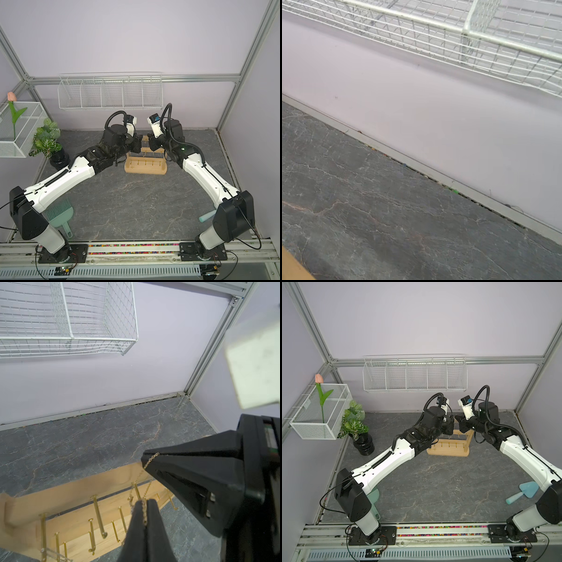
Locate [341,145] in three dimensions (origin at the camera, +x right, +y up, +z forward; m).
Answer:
(-0.157, -0.008, 0.521)

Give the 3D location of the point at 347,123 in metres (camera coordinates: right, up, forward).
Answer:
(-0.157, 0.035, 0.563)

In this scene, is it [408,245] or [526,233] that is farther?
[526,233]

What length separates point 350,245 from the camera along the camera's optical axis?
1.282 feet

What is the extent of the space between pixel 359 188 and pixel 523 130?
0.252 m

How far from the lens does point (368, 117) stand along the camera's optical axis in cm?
53.0

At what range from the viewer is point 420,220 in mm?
452

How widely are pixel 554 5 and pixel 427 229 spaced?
0.984 ft

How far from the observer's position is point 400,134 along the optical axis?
1.718 ft

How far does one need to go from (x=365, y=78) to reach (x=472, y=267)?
1.083ft

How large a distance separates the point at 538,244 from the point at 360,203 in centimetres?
27.0

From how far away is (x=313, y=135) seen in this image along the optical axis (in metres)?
0.519

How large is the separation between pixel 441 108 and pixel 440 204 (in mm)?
148

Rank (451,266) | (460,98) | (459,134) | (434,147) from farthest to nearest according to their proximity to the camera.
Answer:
1. (434,147)
2. (459,134)
3. (460,98)
4. (451,266)

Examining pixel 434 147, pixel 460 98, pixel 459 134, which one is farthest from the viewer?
pixel 434 147

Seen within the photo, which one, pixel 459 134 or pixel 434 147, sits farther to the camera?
pixel 434 147

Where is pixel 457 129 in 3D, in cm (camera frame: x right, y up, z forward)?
(4.9, 1.5, 47.5)

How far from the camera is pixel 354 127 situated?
1.832 ft

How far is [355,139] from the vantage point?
538mm

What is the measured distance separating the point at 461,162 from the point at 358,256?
0.759ft

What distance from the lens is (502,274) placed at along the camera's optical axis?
42.9 centimetres

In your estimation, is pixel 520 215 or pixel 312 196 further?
pixel 520 215

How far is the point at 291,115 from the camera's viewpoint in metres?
0.545
